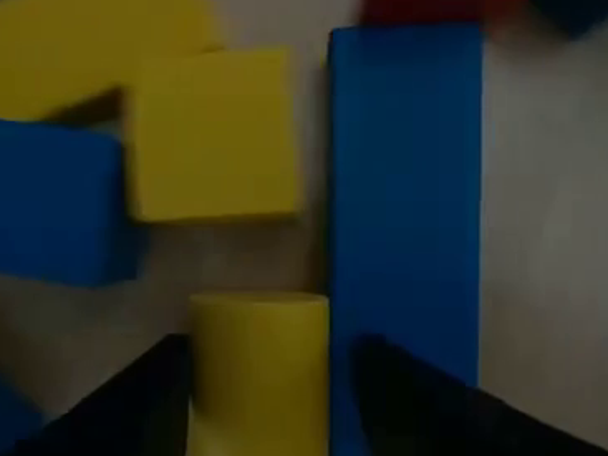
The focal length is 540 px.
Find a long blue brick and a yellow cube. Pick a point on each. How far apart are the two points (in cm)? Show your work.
Long blue brick: pixel (405, 68), depth ≈ 10.3 cm
Yellow cube: pixel (40, 52), depth ≈ 10.8 cm
Gap across the image ≈ 7.3 cm
Depth gap = 10.8 - 10.3 = 0.5 cm
Straight-line distance = √(gap across the image² + depth gap²) = √(7.3² + 0.5²) = 7.3 cm
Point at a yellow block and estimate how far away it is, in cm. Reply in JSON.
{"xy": [257, 425], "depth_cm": 9.6}
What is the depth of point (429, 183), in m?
0.10
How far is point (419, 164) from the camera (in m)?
0.10
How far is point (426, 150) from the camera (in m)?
0.10
